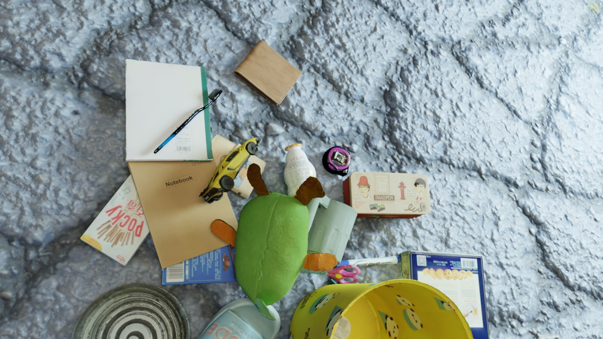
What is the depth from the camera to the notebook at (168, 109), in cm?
80.0
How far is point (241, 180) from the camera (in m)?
0.814
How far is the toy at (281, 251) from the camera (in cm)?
72.4
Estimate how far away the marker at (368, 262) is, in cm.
86.6
